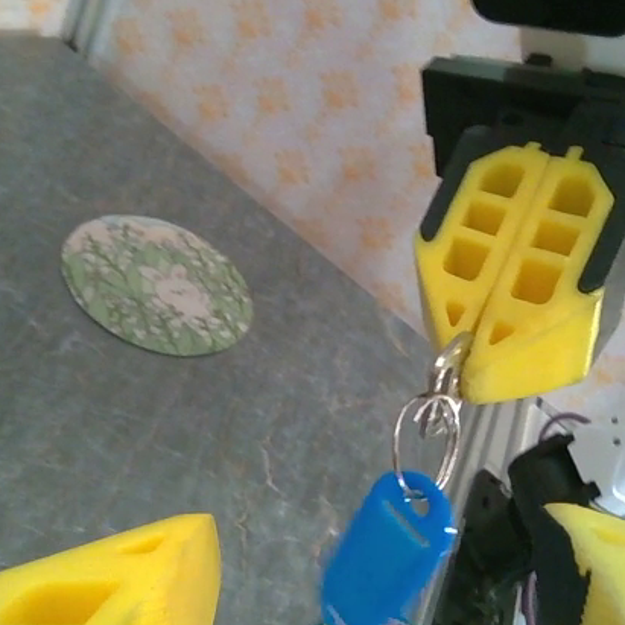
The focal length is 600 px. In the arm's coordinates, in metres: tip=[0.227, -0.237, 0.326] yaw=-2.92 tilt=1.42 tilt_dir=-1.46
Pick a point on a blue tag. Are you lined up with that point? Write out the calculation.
Blue tag: pixel (390, 552)
Spot straight below the gripper: below the image
Error right in the image ≈ 0.019 m
Error up in the image ≈ 0.017 m
Image right, in the arm's axes = (cos(yaw), sin(yaw)) = (cos(-2.92), sin(-2.92)) = (-0.976, -0.220)
Image up, in the arm's axes = (-sin(yaw), cos(yaw)) = (0.220, -0.976)
Move = error right × image right + error up × image up = 0.019 × (-0.976, -0.220) + 0.017 × (0.220, -0.976) = (-0.015, -0.021) m
Target = tip + move = (0.227, -0.237) + (-0.015, -0.021) = (0.212, -0.258) m
Length of the move = √((-0.015)² + (-0.021)²) = 0.026 m
Lined up (within 0.02 m)? 0.026 ≥ 0.02, so no
